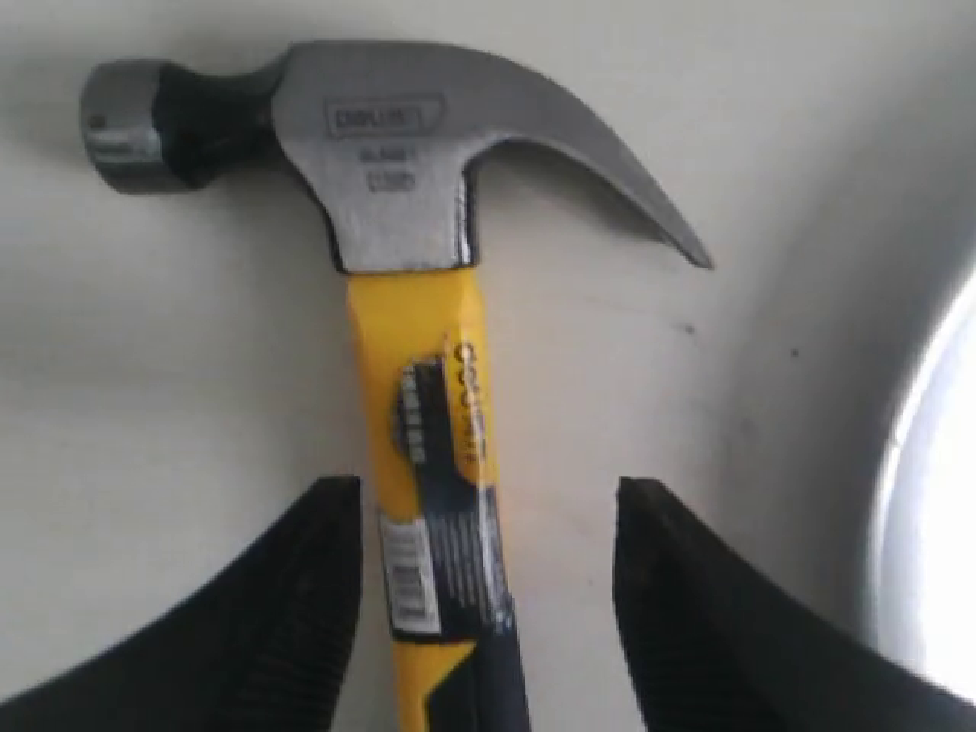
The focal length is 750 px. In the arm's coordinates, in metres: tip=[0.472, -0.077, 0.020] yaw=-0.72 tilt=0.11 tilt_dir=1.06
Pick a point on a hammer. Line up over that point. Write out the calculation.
Hammer: at (382, 125)
Going straight down, the gripper lands at: (496, 469)
Offset right in the picture ≈ -0.020 m
Offset up in the picture ≈ 0.064 m
Picture right, in the arm's axes = (cos(yaw), sin(yaw)) = (cos(-0.72), sin(-0.72)) = (0.752, -0.659)
Picture up, in the arm's axes = (-sin(yaw), cos(yaw)) = (0.659, 0.752)
Move = offset right * picture right + offset up * picture up = -0.020 * (0.752, -0.659) + 0.064 * (0.659, 0.752) = (0.027, 0.061) m
New position = tip + move = (0.472, -0.077) + (0.027, 0.061) = (0.499, -0.016) m
Length of the move = sqrt(0.027^2 + 0.061^2) = 0.067 m
Lined up already (within 0.02 m)? 0.067 >= 0.02, so no
